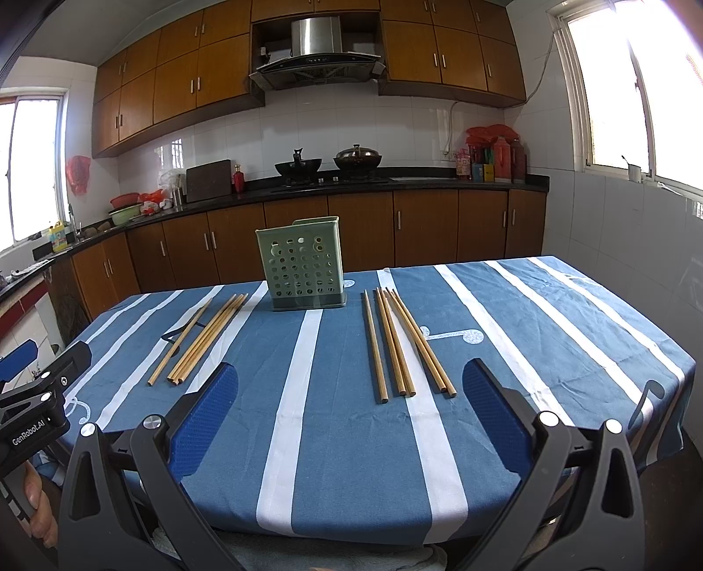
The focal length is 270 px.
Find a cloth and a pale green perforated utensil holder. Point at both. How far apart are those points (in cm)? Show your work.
Cloth: at (306, 457), depth ≈ 19.9 cm
Pale green perforated utensil holder: at (301, 256), depth ≈ 42.1 cm
Offset across the image ≈ 19.8 cm
Depth offset = 42.1 − 19.9 = 22.2 cm
Distance = √(offset across the image² + depth offset²) = √(19.8² + 22.2²) = 29.7 cm
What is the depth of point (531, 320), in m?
0.349
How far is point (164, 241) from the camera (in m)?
1.505
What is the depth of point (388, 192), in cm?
148.6
